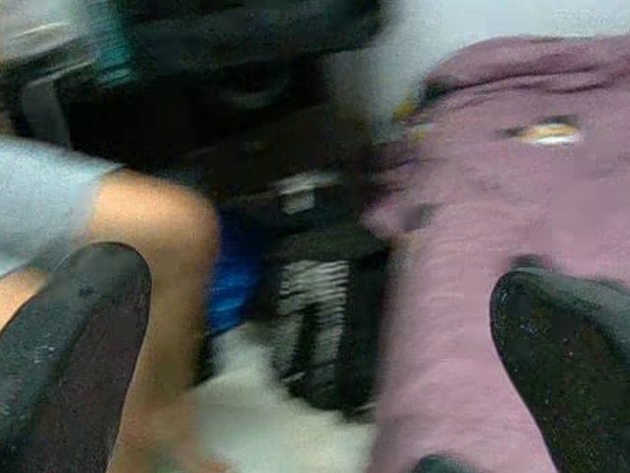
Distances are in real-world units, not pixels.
point-to-point distance the spot at pixel (247,67)–the spot at pixel (102,413) = 36 inches
nearer item, the spot at pixel (102,413) vs the spot at pixel (582,118) = The spot at pixel (102,413)
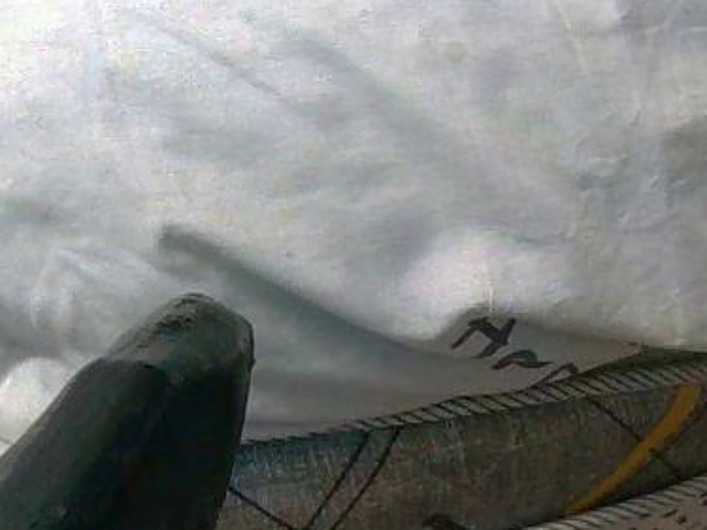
point-to-point distance the spot at pixel (193,78)–the spot at pixel (70,312) = 3 inches
nearer item, the spot at pixel (602,476) vs the spot at pixel (74,187) = The spot at pixel (74,187)
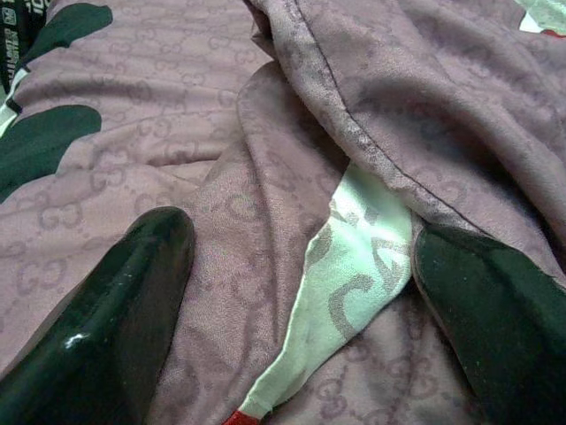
point-to-point distance the spot at pixel (273,315)–the spot at pixel (522,150) = 3 inches
nearer item, the spot at pixel (373,227) vs the spot at pixel (172,376) = The spot at pixel (172,376)
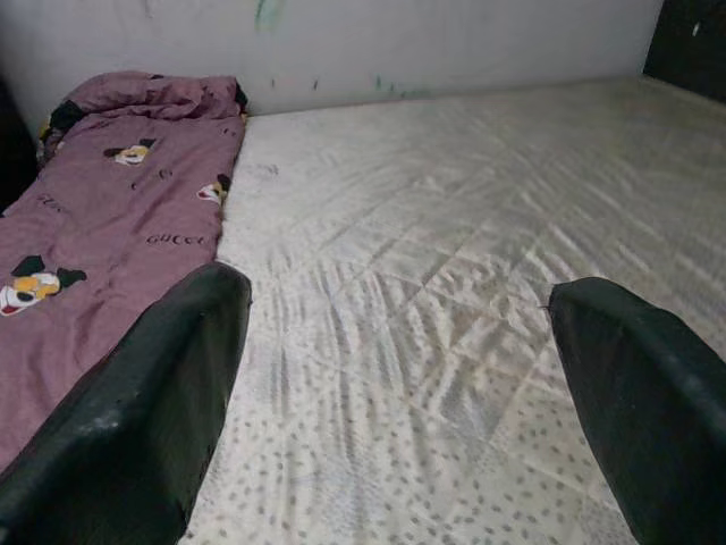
point-to-point distance the spot at pixel (455,509)–the spot at pixel (427,271) = 14 inches
nearer item, the spot at pixel (153,103) vs the spot at pixel (225,353) = The spot at pixel (225,353)
